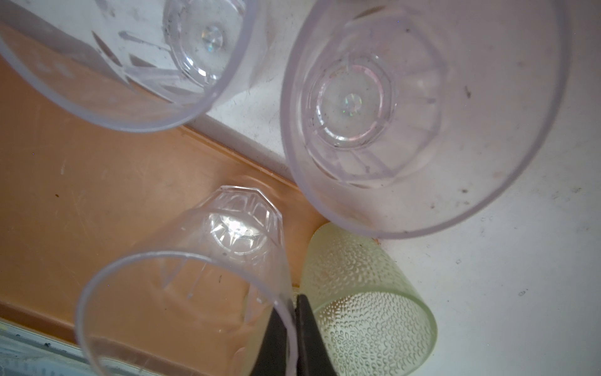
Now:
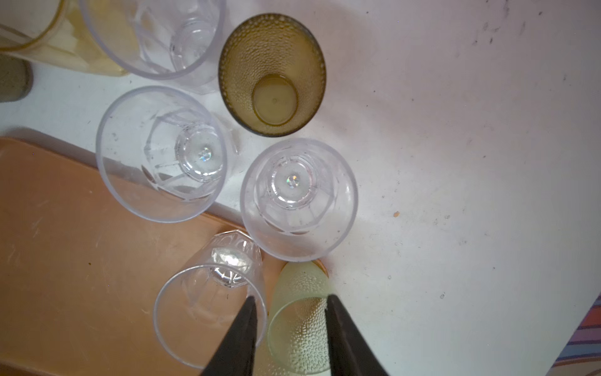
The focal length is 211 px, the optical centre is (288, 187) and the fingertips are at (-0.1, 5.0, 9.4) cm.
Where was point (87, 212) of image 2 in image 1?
[41, 121]
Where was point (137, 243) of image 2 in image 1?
[116, 175]
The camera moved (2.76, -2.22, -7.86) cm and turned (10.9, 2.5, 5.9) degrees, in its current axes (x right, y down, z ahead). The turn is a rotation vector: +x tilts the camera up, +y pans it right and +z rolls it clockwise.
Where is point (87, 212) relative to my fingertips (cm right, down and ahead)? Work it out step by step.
Same point in image 1: (41, 121)
Lens distortion: small
Without the rotation = (41, 121) rotated by (-10.9, -2.5, -5.9) degrees = (22, 187)
Shift in x = 22 - 87 = -65 px
Pixels from centre = 22 - 288 = -266 px
Depth = (focal length · move right - pixels from centre · move ahead) / shift = (211 · 2.76 - (-266) · (-7.86)) / (-65) = (582.36 - 2090.76) / (-65) = -1508.4 / (-65) = 23.2 cm
Right of the camera ≈ -22.1 cm
Down from the camera ≈ 2.5 cm
From the fingertips = (right, down, depth) - fingertips = (-22.1, 2.5, 23.2) - (-0.1, 5.0, 9.4) = (-22.0, -2.5, 13.8) cm
Is that point where the fingertips would close? no
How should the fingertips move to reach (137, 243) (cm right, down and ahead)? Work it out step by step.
Same point in image 1: (116, 175)
Lens distortion: small
Without the rotation = (116, 175) rotated by (-10.9, -2.5, -5.9) degrees = (99, 235)
Shift in x = 99 - 137 = -38 px
Pixels from centre = 99 - 288 = -189 px
Depth = (focal length · move right - pixels from centre · move ahead) / shift = (211 · 2.76 - (-189) · (-7.86)) / (-38) = (582.36 - 1485.54) / (-38) = -903.18 / (-38) = 23.8 cm
Right of the camera ≈ -17.0 cm
Down from the camera ≈ 5.9 cm
From the fingertips = (right, down, depth) - fingertips = (-17.0, 5.9, 23.8) - (-0.1, 5.0, 9.4) = (-16.9, 0.9, 14.4) cm
Is that point where the fingertips would close? no
